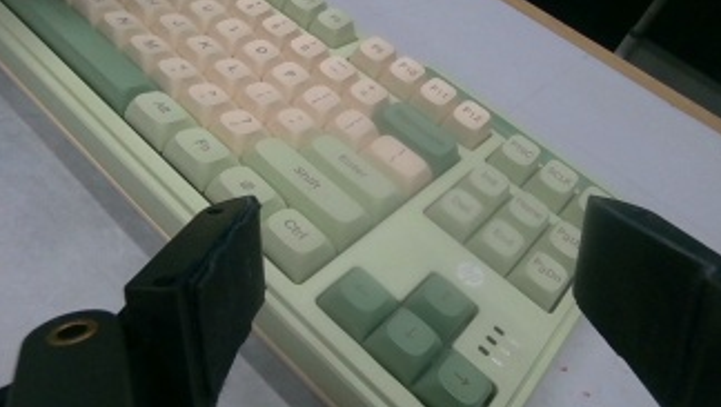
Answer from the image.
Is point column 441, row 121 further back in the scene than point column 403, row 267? yep
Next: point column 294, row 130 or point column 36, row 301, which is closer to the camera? point column 36, row 301
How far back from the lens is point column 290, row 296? 14.7 cm
